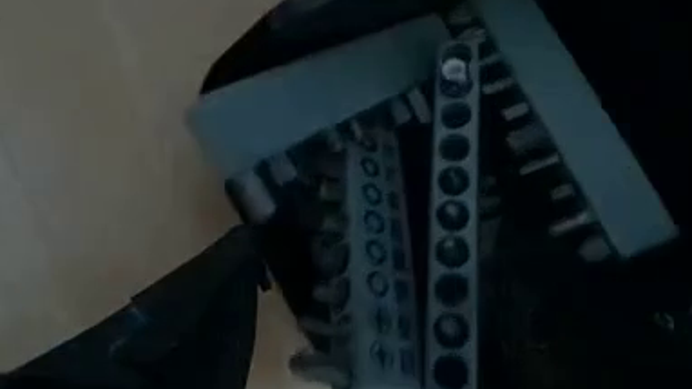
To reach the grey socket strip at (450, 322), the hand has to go right.
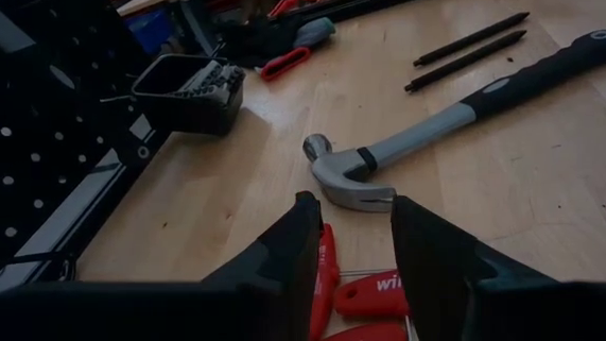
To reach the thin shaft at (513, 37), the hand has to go right.
